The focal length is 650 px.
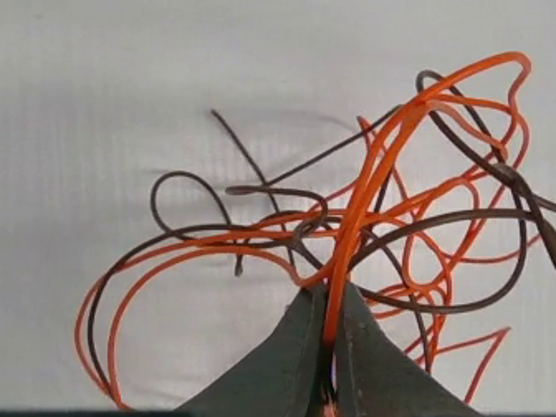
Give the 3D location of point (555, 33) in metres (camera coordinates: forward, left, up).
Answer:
(0.296, -0.129, 0.082)

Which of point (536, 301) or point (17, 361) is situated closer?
point (17, 361)

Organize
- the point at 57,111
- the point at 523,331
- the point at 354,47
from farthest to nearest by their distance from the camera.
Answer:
the point at 523,331 > the point at 354,47 > the point at 57,111

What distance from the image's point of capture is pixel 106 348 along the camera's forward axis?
0.259 metres

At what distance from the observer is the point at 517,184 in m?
0.294

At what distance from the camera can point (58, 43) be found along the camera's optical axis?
9.95 inches

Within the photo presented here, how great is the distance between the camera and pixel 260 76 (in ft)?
0.880

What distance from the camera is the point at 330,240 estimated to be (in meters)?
0.275

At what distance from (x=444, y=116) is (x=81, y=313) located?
173mm

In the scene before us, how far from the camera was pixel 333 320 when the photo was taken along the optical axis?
0.374 feet

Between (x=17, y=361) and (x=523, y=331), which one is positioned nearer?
(x=17, y=361)

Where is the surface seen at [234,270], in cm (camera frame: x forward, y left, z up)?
(26.8, 2.0, -2.6)

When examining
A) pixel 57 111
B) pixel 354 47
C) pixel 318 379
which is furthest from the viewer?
pixel 354 47

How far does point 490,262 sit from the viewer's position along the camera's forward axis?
29.2cm

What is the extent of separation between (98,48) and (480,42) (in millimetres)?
164

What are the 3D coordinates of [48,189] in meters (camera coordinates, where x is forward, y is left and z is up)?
(0.253, 0.088, 0.007)

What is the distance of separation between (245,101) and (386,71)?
0.207 ft

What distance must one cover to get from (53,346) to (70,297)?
0.020 metres

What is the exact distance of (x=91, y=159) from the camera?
25.6 cm

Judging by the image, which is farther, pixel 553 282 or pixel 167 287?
pixel 553 282

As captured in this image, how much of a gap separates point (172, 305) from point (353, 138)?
102mm

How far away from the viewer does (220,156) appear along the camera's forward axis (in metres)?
0.266

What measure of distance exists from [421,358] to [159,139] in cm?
14.8
